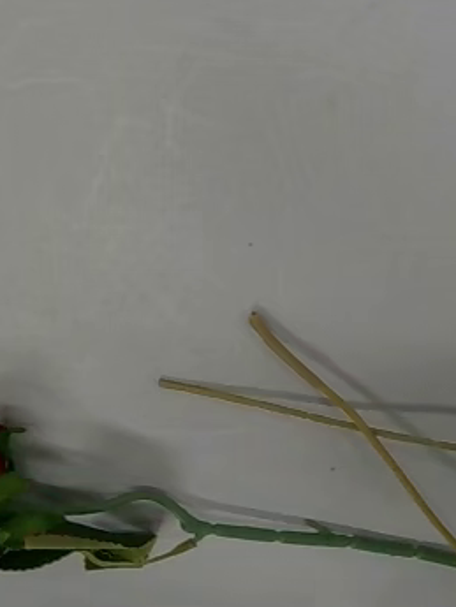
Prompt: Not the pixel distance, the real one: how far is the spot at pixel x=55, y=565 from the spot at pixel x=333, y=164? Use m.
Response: A straight line from the spot at pixel x=55, y=565 to the spot at pixel x=333, y=164 would be 0.247 m long.

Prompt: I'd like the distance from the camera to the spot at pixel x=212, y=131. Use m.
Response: The distance between the lens and the spot at pixel x=212, y=131 is 0.211 m.

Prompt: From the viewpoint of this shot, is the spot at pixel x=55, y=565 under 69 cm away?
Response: yep

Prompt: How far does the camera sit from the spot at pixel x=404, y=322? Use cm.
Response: Measured from the camera, the spot at pixel x=404, y=322 is 24.4 cm away.

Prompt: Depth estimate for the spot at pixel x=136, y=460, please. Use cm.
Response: The spot at pixel x=136, y=460 lies at roughly 29.6 cm from the camera.

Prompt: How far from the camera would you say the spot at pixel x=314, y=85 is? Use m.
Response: The distance between the lens and the spot at pixel x=314, y=85 is 0.200 m.

